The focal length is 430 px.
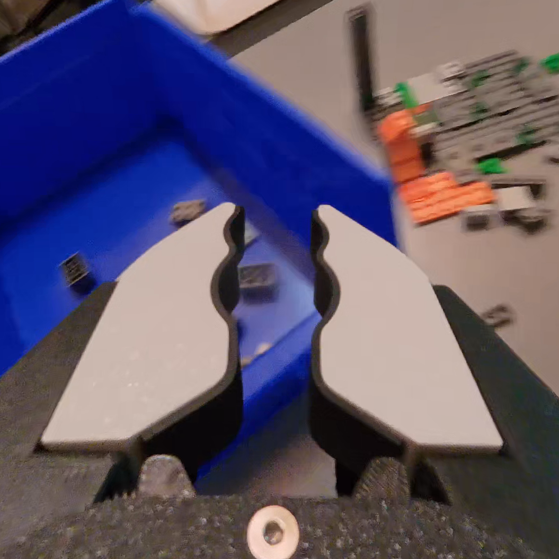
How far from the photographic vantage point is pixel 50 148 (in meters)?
0.34

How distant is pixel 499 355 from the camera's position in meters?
0.08

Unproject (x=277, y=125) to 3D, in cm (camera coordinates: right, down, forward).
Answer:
(-0.1, -8.0, 20.9)

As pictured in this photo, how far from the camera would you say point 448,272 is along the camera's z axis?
247mm

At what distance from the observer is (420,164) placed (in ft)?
0.93

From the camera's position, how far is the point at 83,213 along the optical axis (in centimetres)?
34.1

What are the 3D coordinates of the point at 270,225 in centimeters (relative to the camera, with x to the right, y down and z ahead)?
(-0.6, -4.0, 29.1)

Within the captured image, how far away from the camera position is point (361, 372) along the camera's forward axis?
7.6 cm

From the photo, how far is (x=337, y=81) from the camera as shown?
0.35 metres

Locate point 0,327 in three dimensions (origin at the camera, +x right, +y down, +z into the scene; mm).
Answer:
(-179, 27, 280)

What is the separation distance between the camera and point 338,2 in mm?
407

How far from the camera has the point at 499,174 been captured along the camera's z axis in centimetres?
25.8
